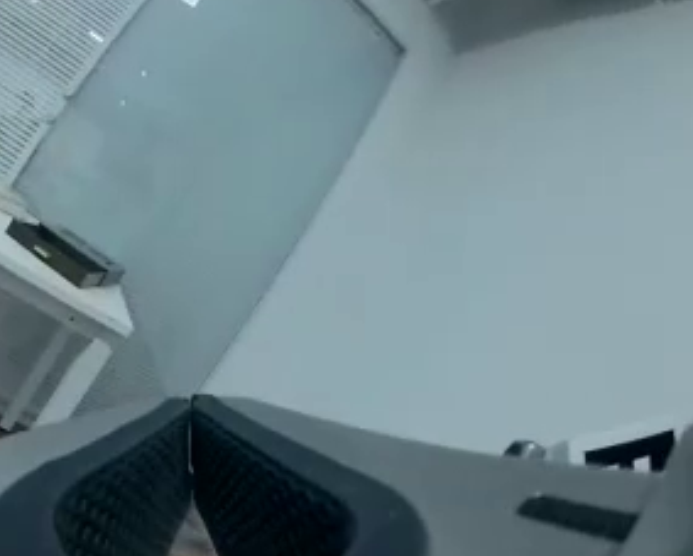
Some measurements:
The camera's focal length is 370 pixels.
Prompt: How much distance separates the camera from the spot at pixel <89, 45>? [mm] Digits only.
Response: 890

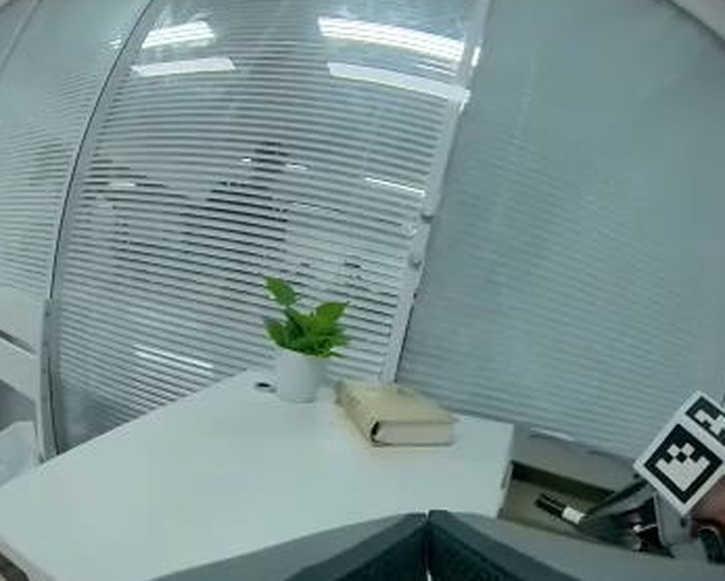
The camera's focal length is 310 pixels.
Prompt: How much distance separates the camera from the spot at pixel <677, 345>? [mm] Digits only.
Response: 609

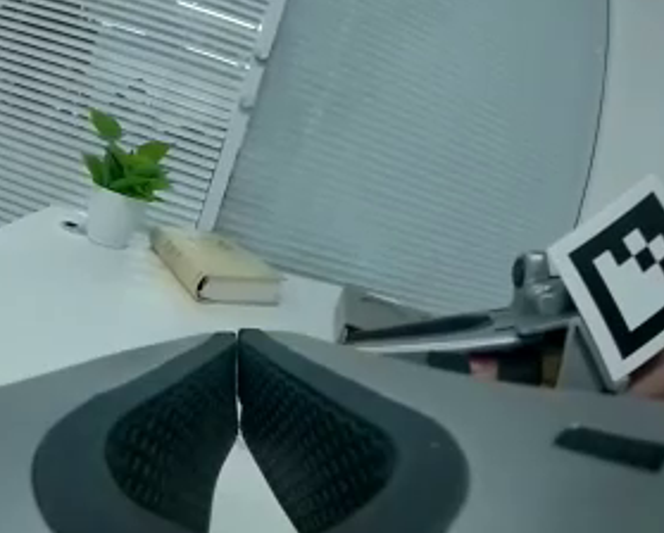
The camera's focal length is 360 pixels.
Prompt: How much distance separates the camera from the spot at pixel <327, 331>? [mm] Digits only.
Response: 569

